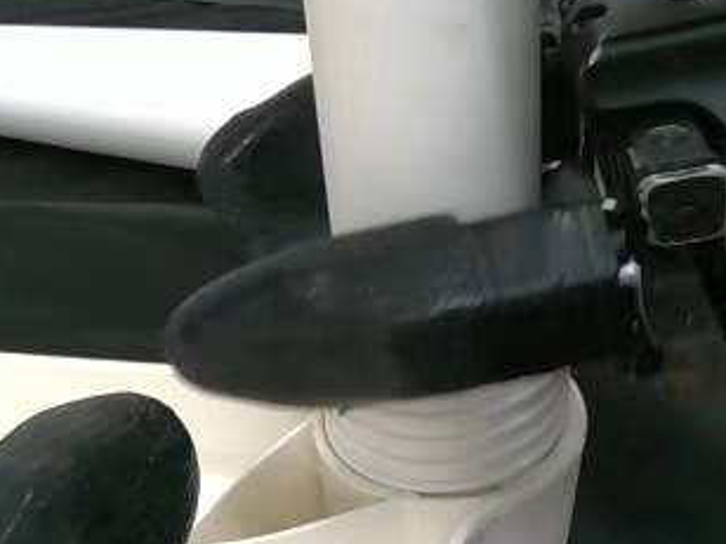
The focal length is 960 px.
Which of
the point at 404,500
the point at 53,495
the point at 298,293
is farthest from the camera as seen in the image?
the point at 404,500

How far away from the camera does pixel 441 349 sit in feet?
0.414

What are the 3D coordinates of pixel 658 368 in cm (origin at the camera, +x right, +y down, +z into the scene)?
(4.1, 1.3, 12.9)

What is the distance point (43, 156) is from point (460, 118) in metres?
0.293

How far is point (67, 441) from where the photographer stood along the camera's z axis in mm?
81

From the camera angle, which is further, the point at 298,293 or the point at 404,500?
the point at 404,500

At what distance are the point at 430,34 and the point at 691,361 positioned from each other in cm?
5.8

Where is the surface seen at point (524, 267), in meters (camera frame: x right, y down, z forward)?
(0.022, 0.000, 0.127)

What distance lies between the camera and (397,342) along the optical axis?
4.95 inches

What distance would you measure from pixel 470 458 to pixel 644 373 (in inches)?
1.96

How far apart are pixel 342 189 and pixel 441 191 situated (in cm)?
1.7

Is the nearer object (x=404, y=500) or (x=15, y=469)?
(x=15, y=469)

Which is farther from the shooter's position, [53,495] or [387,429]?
[387,429]

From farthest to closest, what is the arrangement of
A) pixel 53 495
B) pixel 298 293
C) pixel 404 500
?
pixel 404 500, pixel 298 293, pixel 53 495

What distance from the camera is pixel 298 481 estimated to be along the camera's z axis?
196 mm

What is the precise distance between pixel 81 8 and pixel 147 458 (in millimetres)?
495

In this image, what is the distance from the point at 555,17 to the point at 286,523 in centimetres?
11.2

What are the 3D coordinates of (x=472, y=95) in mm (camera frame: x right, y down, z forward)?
(16, -25, 140)

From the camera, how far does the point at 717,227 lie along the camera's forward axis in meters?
0.129

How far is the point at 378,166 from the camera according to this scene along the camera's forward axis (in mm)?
145

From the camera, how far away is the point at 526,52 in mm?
142

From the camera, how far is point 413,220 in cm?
13.5

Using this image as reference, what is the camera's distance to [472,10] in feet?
0.446
